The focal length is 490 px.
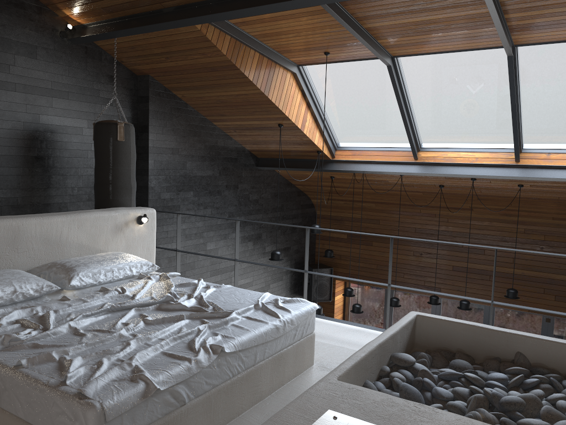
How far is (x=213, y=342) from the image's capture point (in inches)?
99.4

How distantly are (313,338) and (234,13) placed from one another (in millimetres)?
2785

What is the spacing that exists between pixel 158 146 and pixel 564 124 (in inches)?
196

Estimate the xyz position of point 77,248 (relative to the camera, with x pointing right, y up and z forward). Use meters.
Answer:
(-1.66, -0.30, 3.96)

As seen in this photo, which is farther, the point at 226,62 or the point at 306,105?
the point at 306,105

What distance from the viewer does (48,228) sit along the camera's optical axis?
3.73 meters

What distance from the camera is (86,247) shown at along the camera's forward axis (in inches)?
159

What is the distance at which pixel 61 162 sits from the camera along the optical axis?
544 centimetres

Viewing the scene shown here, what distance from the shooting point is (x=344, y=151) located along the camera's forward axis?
7.57 metres

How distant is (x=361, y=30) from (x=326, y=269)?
5.60m

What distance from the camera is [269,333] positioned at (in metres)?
2.82

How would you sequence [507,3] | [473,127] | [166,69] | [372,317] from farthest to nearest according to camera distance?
[372,317] > [473,127] > [166,69] > [507,3]

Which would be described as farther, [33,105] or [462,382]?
[33,105]

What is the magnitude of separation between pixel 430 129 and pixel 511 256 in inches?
124

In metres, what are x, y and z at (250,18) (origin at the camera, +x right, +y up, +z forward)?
(-0.34, 2.00, 5.08)

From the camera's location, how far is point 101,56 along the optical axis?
5790 millimetres

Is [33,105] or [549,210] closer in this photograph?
[33,105]

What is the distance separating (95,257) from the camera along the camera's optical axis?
378cm

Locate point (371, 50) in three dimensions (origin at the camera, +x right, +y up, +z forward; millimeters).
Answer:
(955, 1747, 5311)

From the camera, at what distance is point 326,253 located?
8474mm

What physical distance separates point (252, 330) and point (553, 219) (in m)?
6.77

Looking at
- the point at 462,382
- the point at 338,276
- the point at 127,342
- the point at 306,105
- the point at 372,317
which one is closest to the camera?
the point at 127,342

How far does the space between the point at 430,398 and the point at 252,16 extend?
13.2 ft
